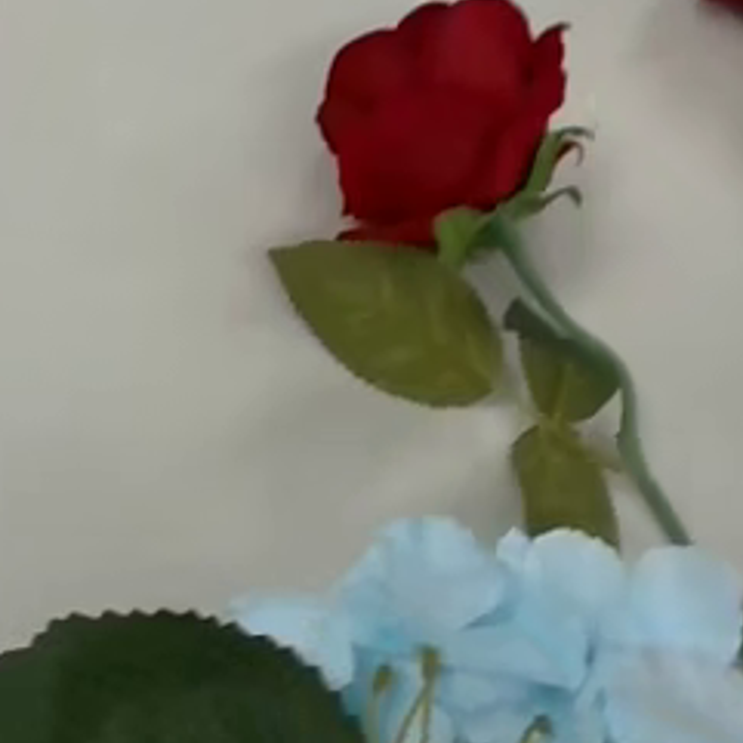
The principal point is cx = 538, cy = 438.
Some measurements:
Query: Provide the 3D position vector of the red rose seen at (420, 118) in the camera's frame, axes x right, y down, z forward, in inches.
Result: (-1.3, -3.5, 13.1)
